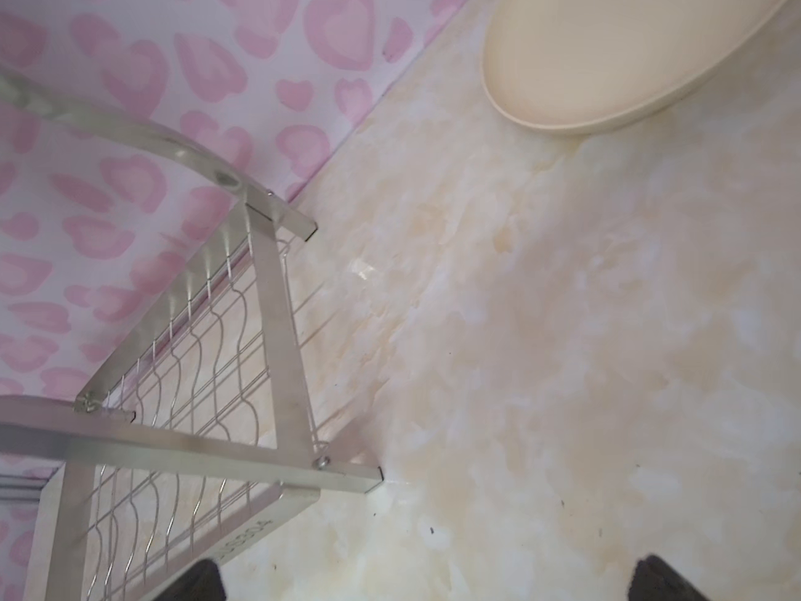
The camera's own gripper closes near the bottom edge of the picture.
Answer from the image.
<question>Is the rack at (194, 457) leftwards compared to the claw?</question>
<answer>yes</answer>
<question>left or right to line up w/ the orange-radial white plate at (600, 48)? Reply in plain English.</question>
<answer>To bring the tool in line with the orange-radial white plate at (600, 48), nudge it right.</answer>
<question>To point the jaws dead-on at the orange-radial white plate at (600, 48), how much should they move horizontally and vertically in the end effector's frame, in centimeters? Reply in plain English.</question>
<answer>In gripper coordinates, pointing the fingers straight at the orange-radial white plate at (600, 48) calls for a shift of 12.7 cm to the right and 13.2 cm up.</answer>
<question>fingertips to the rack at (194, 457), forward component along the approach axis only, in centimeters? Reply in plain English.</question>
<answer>Only counting the approach direction, the rack at (194, 457) is forward of the fingertip plane by 9.1 cm.</answer>
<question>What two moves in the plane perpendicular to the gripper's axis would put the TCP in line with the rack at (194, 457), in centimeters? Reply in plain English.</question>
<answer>Aligning the claw with the rack at (194, 457) in the gripper's own frame takes 10.5 cm to the left and 4.3 cm down.</answer>
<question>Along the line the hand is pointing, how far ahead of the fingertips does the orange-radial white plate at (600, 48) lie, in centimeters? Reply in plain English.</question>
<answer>Counting only the direction the gripper points, the orange-radial white plate at (600, 48) is ahead of the jaw tips by 27.8 cm.</answer>
